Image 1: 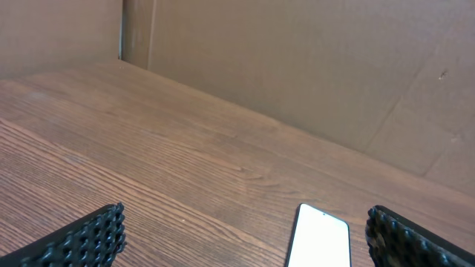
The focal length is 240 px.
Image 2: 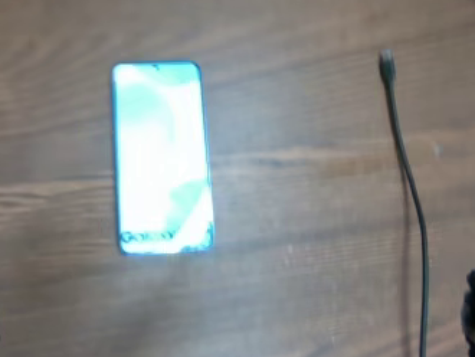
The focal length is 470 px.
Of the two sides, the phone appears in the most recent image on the left.
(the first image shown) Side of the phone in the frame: right.
